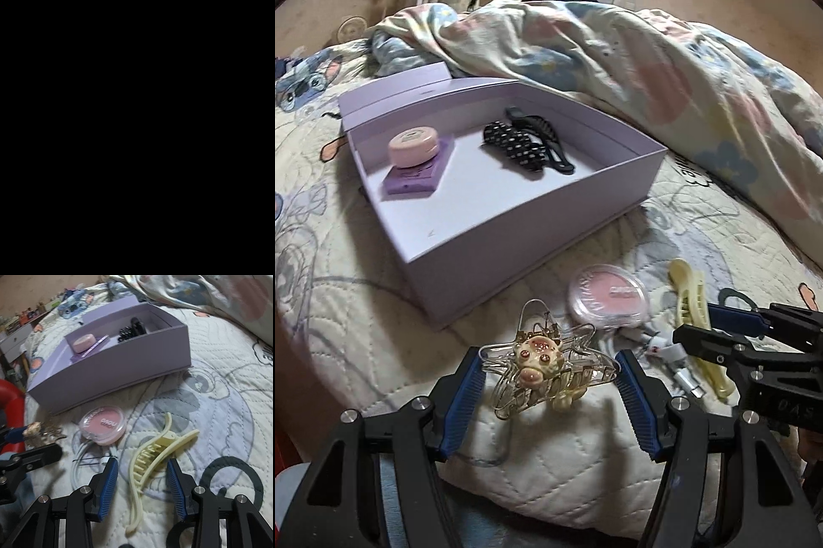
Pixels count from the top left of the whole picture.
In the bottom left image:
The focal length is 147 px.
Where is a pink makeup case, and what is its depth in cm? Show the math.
Position in the image: (104, 425)
Edge pixels: (83, 436), (124, 416)
Size in pixels = √((124 - 83)² + (436 - 416)²) = 46 px
True size ≈ 5.0 cm
Depth = focal length · true size / size in pixels = 147 · 5.0 / 46 = 16.0 cm
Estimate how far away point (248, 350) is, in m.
0.189
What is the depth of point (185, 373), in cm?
18.0
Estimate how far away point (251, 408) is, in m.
0.138
